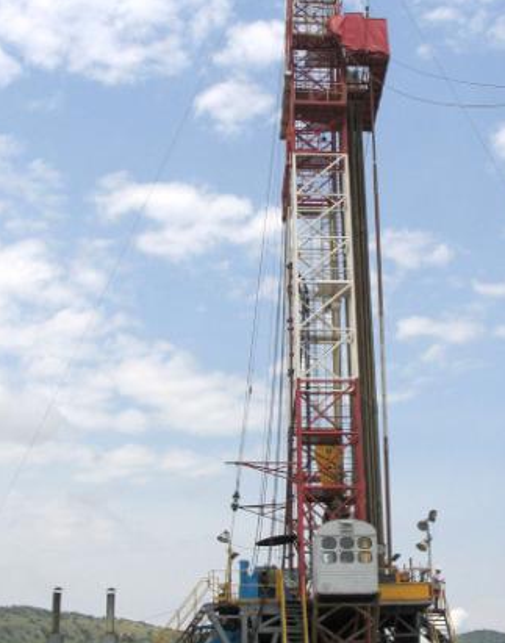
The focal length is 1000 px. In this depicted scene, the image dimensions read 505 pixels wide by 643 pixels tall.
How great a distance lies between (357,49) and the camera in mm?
42130

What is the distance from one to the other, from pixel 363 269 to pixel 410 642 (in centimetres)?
1487

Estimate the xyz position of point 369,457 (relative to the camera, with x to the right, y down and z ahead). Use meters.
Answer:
(4.68, 5.41, 39.73)

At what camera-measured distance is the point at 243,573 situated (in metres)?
37.1

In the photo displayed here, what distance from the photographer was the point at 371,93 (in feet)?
142

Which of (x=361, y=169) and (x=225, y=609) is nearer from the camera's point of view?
(x=225, y=609)

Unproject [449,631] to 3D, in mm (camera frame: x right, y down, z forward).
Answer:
(6888, 10808, 34893)

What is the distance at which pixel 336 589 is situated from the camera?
112 feet

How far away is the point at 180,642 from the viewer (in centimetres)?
3585

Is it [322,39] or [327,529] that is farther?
[322,39]

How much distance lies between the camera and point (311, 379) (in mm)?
38974

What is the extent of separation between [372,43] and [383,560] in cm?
2151

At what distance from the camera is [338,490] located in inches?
1485

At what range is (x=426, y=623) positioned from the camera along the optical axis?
3599 cm

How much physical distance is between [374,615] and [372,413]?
27.8ft

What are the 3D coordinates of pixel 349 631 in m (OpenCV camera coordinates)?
(3.52, 11.18, 36.27)

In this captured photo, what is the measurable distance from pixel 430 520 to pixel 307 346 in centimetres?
827

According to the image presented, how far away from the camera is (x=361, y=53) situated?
42405mm

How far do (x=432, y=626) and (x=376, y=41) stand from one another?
23938 millimetres

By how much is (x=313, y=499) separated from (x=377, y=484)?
3152 millimetres
